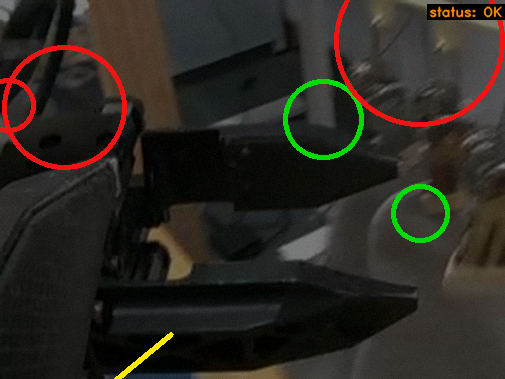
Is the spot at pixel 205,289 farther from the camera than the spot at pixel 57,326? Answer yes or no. yes
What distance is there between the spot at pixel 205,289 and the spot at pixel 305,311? approx. 0.021 m
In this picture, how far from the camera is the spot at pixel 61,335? approx. 0.087 m
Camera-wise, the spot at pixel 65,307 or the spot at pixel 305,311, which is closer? the spot at pixel 65,307
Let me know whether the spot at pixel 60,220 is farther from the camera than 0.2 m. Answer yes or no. no
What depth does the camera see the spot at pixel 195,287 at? approx. 0.165 m
